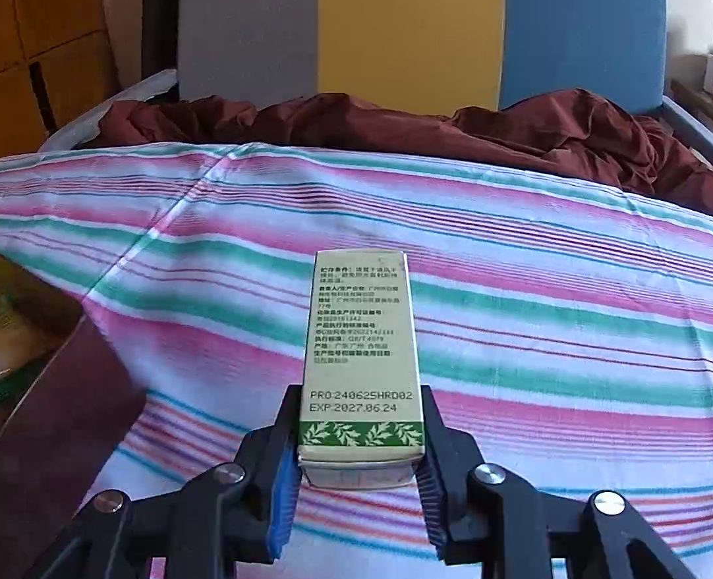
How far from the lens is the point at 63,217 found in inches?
11.25

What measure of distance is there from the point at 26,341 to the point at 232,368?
0.12 metres

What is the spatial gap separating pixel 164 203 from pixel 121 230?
0.04m

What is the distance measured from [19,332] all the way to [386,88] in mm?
784

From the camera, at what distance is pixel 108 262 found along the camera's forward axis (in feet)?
0.76

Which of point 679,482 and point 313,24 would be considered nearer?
point 679,482

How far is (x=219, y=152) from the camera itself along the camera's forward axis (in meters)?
0.34

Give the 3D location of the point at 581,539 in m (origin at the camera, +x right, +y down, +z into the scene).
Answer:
(0.046, 0.051, 0.061)

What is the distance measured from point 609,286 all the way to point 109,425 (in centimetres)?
26.8

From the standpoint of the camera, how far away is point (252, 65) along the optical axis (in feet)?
2.60

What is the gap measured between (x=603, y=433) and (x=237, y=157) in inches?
13.18

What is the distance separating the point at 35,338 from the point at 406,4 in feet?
2.66

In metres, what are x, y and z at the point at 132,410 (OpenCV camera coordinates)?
(-0.094, 0.051, 0.145)

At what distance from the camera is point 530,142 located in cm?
40.3

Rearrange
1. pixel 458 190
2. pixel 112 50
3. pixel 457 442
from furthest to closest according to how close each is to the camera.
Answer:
pixel 112 50 → pixel 458 190 → pixel 457 442

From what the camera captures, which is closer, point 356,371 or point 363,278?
point 356,371

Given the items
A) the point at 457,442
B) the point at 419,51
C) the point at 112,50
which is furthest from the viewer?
the point at 112,50

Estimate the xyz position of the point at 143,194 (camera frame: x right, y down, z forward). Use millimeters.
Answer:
(-176, -78, 295)

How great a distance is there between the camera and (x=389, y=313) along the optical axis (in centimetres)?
11.6

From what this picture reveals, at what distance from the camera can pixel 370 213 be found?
25.8 cm

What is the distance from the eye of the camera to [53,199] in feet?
1.04

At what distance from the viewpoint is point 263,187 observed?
28.9cm

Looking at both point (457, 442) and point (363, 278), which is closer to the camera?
point (457, 442)
